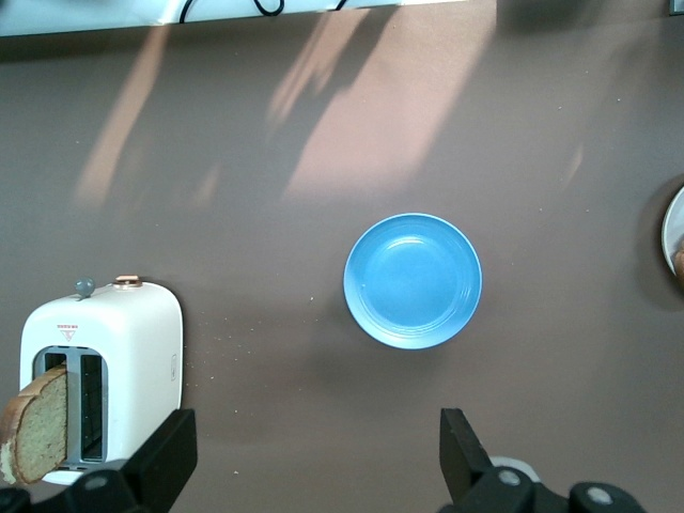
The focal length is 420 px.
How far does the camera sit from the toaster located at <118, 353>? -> The estimated depth of the toaster located at <118, 353> from the camera is 0.473 m.
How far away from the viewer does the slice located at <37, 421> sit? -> Looking through the camera, the slice located at <37, 421> is about 0.439 m away.
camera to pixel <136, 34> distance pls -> The estimated depth of pixel <136, 34> from the camera is 0.604 m.
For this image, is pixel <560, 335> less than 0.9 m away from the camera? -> Yes.
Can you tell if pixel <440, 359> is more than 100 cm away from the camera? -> No.
